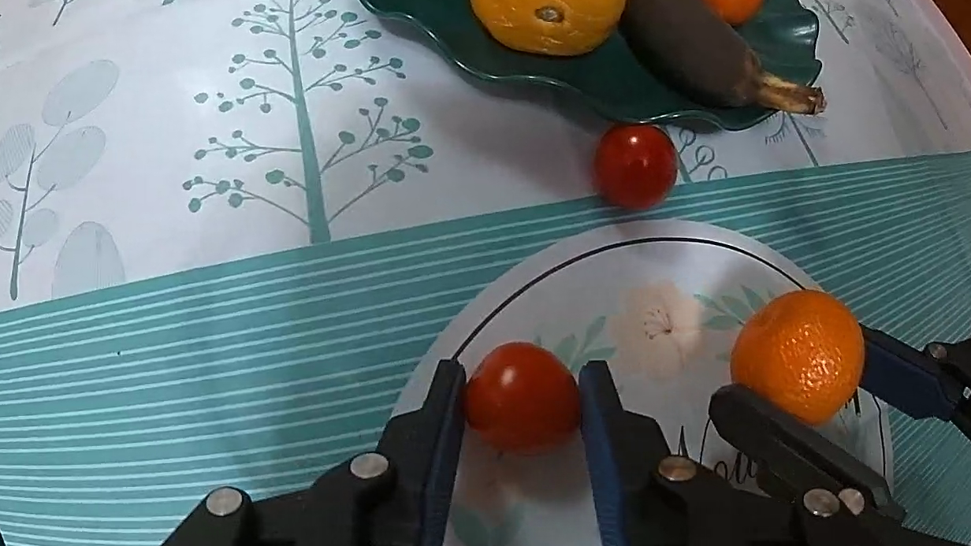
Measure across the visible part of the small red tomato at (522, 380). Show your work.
True span ≈ 2.8 cm
Endpoints: (522, 341), (522, 454)
Span in the image = 454 - 341 = 113 px
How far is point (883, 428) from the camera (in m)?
0.15
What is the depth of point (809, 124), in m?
0.20
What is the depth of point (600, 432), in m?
0.09
